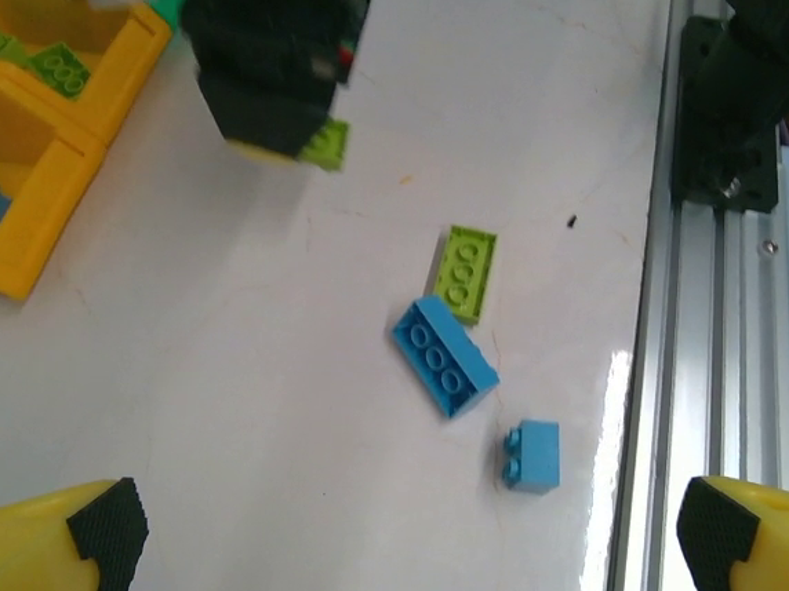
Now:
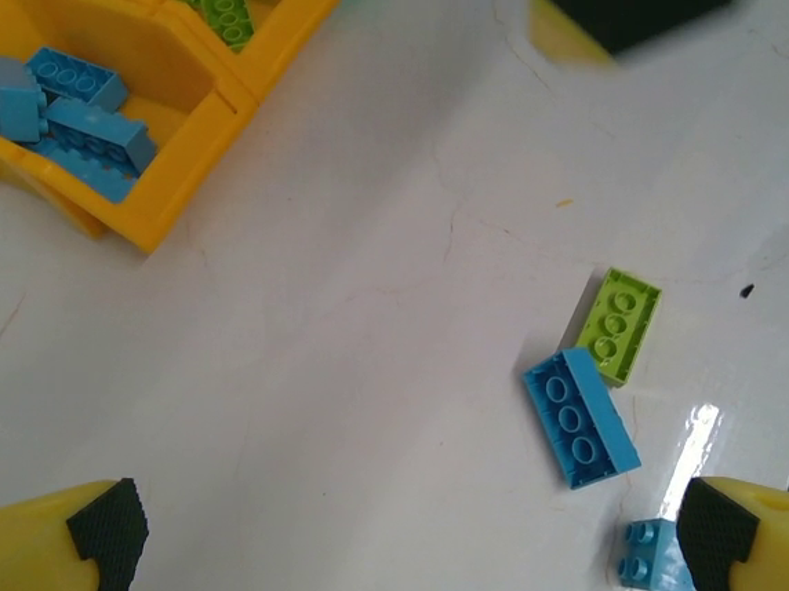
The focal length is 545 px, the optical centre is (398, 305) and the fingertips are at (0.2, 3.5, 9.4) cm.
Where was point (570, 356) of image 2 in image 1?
[423, 305]
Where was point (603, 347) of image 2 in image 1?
[457, 293]
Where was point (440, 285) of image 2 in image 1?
[306, 272]
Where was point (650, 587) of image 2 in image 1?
[522, 478]
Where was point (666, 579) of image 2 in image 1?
[534, 467]
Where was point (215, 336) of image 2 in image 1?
[102, 361]
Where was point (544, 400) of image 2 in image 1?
[413, 349]
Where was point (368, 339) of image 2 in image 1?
[248, 333]
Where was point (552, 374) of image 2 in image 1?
[414, 324]
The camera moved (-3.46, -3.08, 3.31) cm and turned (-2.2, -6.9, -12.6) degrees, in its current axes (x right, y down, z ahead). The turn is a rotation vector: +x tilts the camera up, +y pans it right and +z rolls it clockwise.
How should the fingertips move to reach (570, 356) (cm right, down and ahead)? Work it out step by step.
Match in image 1: (423, 305)
Lens distortion: small
With the camera's turn undone = (423, 305) rotated by (2.2, 6.9, 12.6) degrees = (491, 297)
Shift in x = 491 − 570 = -79 px
Pixels from centre = 491 − 398 = 93 px
Depth = (focal length × move right − pixels from centre × move ahead) ÷ shift = (545 × (-3.46) − 93 × 3.31) ÷ (-79) = (-1885.7 − 307.83) ÷ (-79) = -2193.53 ÷ (-79) = 27.8 cm
Right of the camera = (x − centre x) × depth ÷ focal length = (570 − 398) × 27.8 ÷ 545 = 8.8 cm
Down from the camera = (y − centre y) × depth ÷ focal length = (356 − 305) × 27.8 ÷ 545 = 2.6 cm
Offset = (right, down, depth) − fingertips = (8.8, 2.6, 27.8) − (0.2, 3.5, 9.4) = (8.6, -0.9, 18.4) cm
Would closing now pinch that exact spot? no
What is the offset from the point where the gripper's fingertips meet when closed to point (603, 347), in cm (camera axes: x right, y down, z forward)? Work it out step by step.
Match in image 1: (457, 293)
Lens distortion: small
With the camera's turn undone = (457, 293) rotated by (2.2, 6.9, 12.6) degrees = (528, 292)
Shift in x = 528 − 603 = -75 px
Pixels from centre = 528 − 398 = 130 px
Depth = (focal length × move right − pixels from centre × move ahead) ÷ shift = (545 × (-3.46) − 130 × 3.31) ÷ (-75) = (-1885.7 − 430.3) ÷ (-75) = -2316 ÷ (-75) = 30.9 cm
Right of the camera = (x − centre x) × depth ÷ focal length = (603 − 398) × 30.9 ÷ 545 = 11.6 cm
Down from the camera = (y − centre y) × depth ÷ focal length = (347 − 305) × 30.9 ÷ 545 = 2.4 cm
Offset = (right, down, depth) − fingertips = (11.6, 2.4, 30.9) − (0.2, 3.5, 9.4) = (11.4, -1.1, 21.5) cm
Would closing now pinch that exact spot? no
